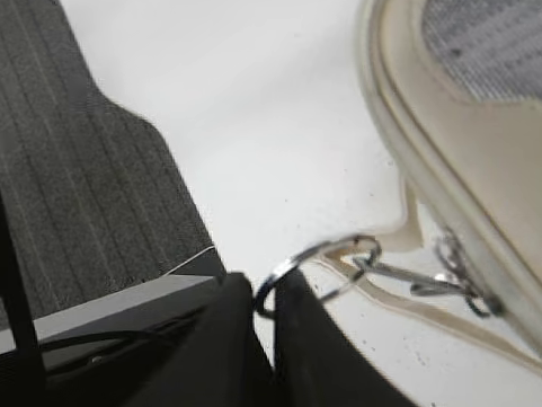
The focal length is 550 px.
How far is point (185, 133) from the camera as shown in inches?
11.95

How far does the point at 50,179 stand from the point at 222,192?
102.7cm

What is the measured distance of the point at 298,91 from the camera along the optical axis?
28.3 centimetres

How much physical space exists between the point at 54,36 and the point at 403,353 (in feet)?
4.134

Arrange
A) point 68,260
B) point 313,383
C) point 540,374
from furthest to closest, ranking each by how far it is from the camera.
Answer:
point 68,260, point 540,374, point 313,383

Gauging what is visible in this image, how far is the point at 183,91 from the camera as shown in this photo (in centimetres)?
30.9

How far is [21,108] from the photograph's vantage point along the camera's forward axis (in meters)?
1.272

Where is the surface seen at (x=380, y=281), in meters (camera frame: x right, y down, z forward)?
(0.050, 0.035, 0.253)

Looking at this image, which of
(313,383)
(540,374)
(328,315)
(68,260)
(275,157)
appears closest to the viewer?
(313,383)

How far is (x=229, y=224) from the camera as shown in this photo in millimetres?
285

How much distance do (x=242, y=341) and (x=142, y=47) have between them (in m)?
0.268

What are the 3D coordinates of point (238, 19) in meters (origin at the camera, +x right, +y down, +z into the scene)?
(-0.018, -0.101, 0.304)

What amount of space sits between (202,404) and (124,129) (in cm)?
114.9

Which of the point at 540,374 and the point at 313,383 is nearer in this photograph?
the point at 313,383

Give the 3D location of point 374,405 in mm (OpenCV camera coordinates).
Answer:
(13, 26, 72)

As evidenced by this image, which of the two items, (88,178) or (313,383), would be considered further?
(88,178)

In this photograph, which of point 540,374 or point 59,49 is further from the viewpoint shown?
point 59,49

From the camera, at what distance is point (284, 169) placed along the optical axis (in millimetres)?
279

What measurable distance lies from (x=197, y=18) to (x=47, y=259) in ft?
3.252

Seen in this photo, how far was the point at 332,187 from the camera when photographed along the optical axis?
26.8cm

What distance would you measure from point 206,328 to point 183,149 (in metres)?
0.218

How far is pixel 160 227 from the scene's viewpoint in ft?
3.587

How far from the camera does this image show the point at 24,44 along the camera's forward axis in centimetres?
130.7
